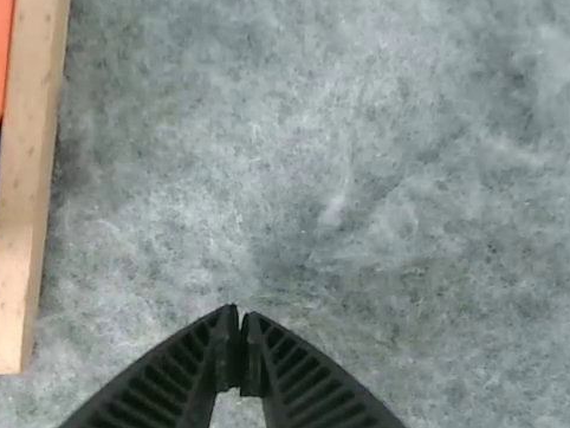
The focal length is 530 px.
**Question:** Has the surface at 526,180 got more than 0.09 metres of space between it and the camera? Write 1 for yes and 0 for no.
**Answer:** 1

**Question:** Depth reading at the surface at 278,73? Round it.
**Answer:** Approx. 0.14 metres.

**Question:** What distance separates the surface at 471,394 from the camera? Round it.
**Answer:** Approx. 0.15 metres.

**Question:** please estimate depth for the surface at 369,338
Round it.
**Answer:** Approx. 0.14 metres.

